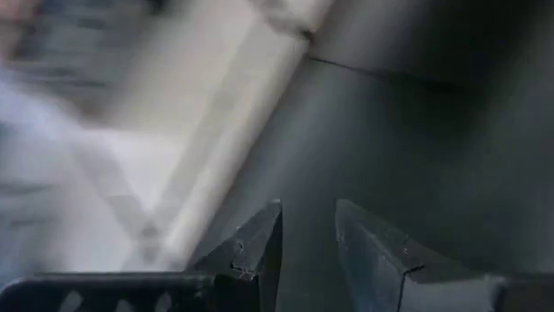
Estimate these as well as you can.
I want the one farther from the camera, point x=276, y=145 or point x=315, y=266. Point x=276, y=145
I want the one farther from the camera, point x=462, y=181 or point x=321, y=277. Point x=321, y=277
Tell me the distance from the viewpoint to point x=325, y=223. 31.2 cm
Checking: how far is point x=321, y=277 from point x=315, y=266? 1.3 cm
